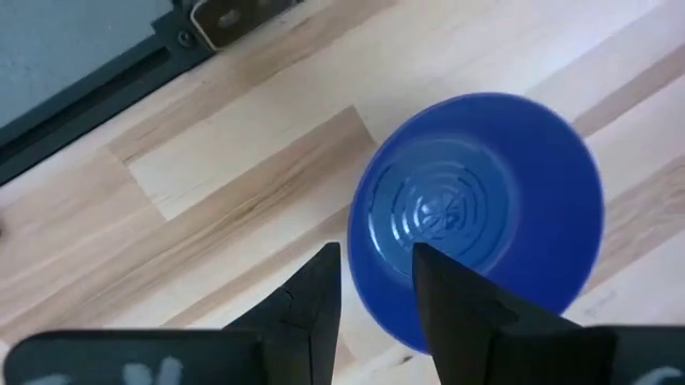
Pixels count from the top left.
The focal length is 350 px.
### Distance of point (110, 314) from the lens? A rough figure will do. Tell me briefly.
17 centimeters, roughly.

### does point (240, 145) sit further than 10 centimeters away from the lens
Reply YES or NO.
YES.

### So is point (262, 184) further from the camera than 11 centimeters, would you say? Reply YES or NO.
YES.

